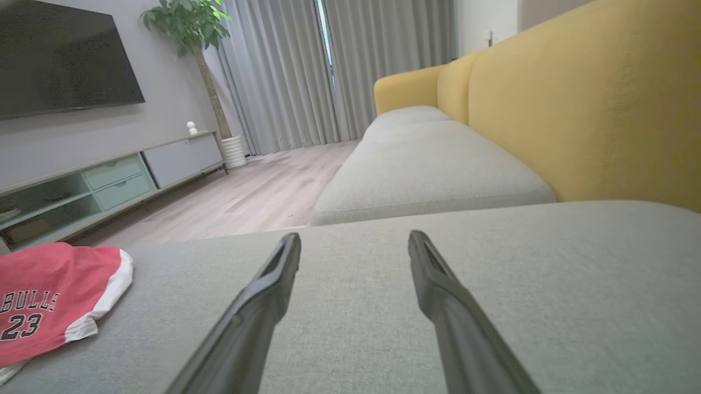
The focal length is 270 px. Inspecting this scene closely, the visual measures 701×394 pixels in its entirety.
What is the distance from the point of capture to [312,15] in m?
3.120

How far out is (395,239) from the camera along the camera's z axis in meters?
0.373

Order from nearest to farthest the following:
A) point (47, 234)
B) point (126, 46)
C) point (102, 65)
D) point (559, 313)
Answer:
point (559, 313)
point (47, 234)
point (102, 65)
point (126, 46)

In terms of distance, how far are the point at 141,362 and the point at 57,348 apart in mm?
141

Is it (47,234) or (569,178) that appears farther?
(47,234)

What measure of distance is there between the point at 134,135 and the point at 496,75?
2817 mm

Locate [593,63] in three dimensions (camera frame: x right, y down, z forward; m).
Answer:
(0.427, -0.275, 0.454)

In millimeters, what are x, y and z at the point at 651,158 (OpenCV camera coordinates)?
(512, -104, 435)

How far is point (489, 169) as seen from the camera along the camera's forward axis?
24.89 inches

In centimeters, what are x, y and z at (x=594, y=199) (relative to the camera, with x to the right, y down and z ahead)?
(46.6, -3.9, 50.4)

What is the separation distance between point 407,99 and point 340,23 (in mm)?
1431

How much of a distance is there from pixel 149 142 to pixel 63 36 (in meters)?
0.934

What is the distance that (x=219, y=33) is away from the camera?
8.985 ft

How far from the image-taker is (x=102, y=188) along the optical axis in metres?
1.767

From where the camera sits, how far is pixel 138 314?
32.0cm

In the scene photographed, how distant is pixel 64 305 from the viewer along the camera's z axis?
32.8 cm

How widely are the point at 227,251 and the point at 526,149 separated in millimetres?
772

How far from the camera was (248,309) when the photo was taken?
0.259ft

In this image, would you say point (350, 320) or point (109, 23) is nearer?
point (350, 320)

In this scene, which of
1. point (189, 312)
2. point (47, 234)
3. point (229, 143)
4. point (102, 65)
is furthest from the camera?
point (229, 143)

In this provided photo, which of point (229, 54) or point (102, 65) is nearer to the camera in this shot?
point (102, 65)

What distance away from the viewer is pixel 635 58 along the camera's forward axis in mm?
395

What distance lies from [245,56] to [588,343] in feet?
13.770
